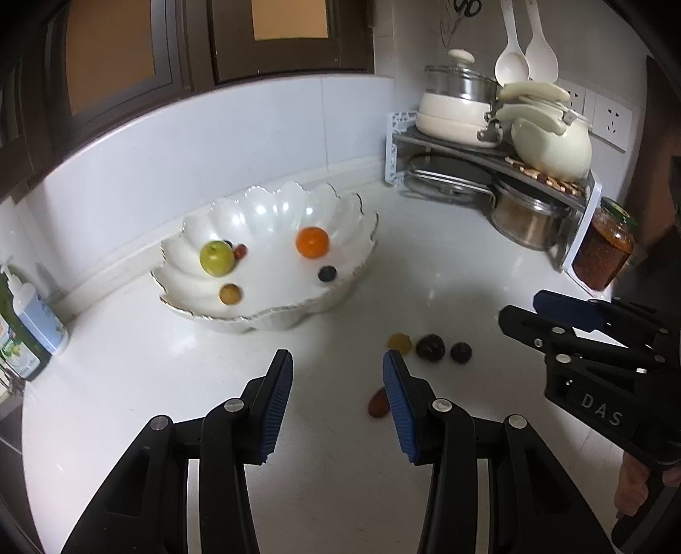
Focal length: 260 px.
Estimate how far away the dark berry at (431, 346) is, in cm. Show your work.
Physical size ≈ 2.5 cm
Edge pixels: (425, 359), (437, 335)
Size in the image = √((437 − 425)² + (359 − 335)²) = 27 px
Depth = focal length × physical size / size in the image = 260 × 2.5 / 27 = 24.1 cm
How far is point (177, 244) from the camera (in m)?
0.315
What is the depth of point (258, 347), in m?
0.263
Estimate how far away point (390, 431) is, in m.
0.195
